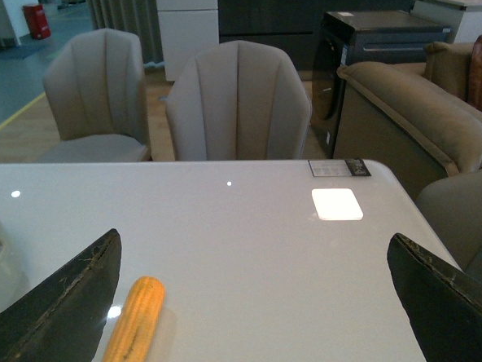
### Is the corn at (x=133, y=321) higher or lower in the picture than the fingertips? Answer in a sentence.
In the picture, the corn at (x=133, y=321) appears lower than the fingertips.

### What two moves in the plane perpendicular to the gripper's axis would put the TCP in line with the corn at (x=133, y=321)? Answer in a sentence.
The in-plane displacement from the gripper axis to the corn at (x=133, y=321) amounts to 4.9 in to the left and 11.5 in down.

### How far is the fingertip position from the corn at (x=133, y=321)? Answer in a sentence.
The straight-line distance between the gripper tips and the corn at (x=133, y=321) is 14.3 in.

